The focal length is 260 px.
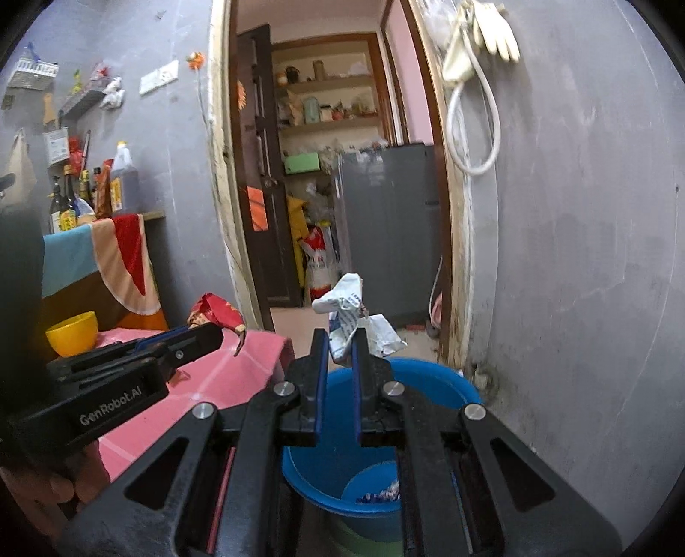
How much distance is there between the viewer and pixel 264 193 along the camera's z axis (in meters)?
1.48

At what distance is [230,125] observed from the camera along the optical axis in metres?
0.69

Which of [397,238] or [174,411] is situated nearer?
[174,411]

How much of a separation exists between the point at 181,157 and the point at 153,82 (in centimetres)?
35.4

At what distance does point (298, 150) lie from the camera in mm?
1858

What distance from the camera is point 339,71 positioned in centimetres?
167.9

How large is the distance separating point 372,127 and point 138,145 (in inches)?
67.29

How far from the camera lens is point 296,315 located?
160.0 cm

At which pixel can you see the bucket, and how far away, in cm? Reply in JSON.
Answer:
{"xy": [428, 381], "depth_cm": 35.9}

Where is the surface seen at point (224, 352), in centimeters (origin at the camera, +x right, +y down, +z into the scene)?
(-15.4, 11.0, 32.3)

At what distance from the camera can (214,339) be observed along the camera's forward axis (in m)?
0.15

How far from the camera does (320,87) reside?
1708 mm

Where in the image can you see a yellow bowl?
(73, 332)

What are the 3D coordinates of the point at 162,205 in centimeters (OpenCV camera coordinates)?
(-57.2, -21.6, 69.8)

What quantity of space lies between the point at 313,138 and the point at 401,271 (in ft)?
4.34

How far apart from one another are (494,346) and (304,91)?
2.11 metres

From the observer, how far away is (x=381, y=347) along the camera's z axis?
108 millimetres

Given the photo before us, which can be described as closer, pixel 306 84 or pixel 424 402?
pixel 424 402

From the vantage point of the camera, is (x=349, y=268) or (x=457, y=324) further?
(x=349, y=268)
